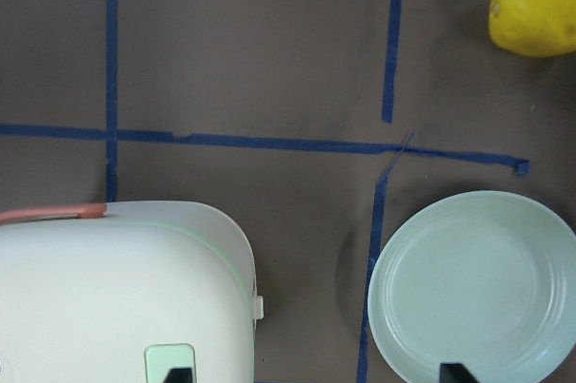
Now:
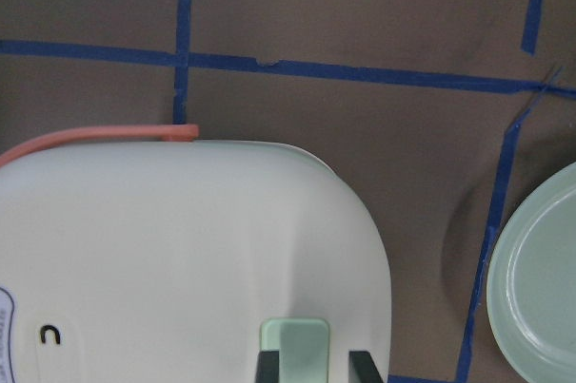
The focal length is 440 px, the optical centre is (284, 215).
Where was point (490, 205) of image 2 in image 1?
[370, 241]
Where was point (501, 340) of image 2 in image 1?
[383, 351]
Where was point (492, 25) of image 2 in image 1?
[357, 101]
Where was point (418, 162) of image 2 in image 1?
[309, 209]
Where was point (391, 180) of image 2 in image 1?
[289, 224]
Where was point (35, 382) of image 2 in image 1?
out of view
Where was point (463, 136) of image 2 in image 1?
[342, 187]
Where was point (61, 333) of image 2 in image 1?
[0, 363]
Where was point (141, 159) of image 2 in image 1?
[57, 237]
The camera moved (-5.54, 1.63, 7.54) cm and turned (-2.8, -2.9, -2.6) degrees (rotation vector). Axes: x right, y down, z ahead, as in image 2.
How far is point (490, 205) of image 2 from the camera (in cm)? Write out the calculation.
Same point in image 1: (370, 241)
Lens distortion: small
With the camera's turn undone = (370, 241) rotated by (2.8, 2.9, 2.6) degrees = (392, 224)
Shift in x = 392 - 490 = -98 px
Pixels from centre = 392 - 284 = 108 px
Depth = (focal length * move right - pixels from centre * move ahead) / shift = (440 * (-5.54) - 108 * 7.54) / (-98) = (-2437.6 - 814.32) / (-98) = -3251.92 / (-98) = 33.2 cm
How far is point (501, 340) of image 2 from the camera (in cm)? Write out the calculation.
Same point in image 1: (383, 351)
Lens distortion: small
With the camera's turn undone = (383, 351) rotated by (2.8, 2.9, 2.6) degrees = (399, 334)
Shift in x = 399 - 501 = -102 px
Pixels from centre = 399 - 284 = 115 px
Depth = (focal length * move right - pixels from centre * move ahead) / shift = (440 * (-5.54) - 115 * 7.54) / (-102) = (-2437.6 - 867.1) / (-102) = -3304.7 / (-102) = 32.4 cm
